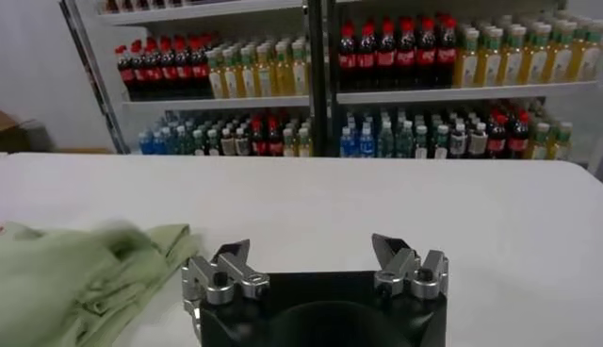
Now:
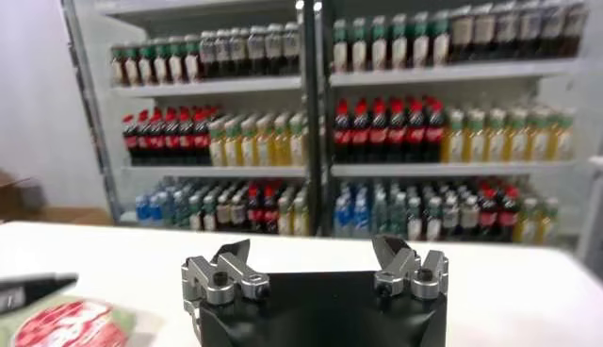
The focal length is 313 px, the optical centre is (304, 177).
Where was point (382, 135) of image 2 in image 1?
[391, 58]
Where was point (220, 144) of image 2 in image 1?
[220, 74]
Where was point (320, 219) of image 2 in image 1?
[326, 150]
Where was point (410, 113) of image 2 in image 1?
[421, 32]
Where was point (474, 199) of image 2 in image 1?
[484, 125]
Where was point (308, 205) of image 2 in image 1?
[313, 136]
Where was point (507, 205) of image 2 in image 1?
[518, 129]
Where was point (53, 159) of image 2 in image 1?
[51, 99]
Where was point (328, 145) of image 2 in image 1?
[332, 73]
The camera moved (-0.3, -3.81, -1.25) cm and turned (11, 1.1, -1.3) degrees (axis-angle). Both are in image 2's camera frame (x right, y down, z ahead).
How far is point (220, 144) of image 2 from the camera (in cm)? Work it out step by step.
Match in image 1: (220, 74)
Lens distortion: small
Corrected for the turn = (220, 74) rotated by (-11, -1.1, 1.3) degrees = (219, 135)
Shift in y = 135 - 144 = -9 px, too small to triangulate
Estimated depth ~ 135.7 cm
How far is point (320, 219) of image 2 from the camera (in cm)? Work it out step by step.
Match in image 1: (326, 150)
Lens distortion: small
Corrected for the turn = (326, 150) rotated by (-11, -1.1, 1.3) degrees = (320, 211)
Shift in y = 211 - 219 = -8 px, too small to triangulate
Estimated depth ~ 131.9 cm
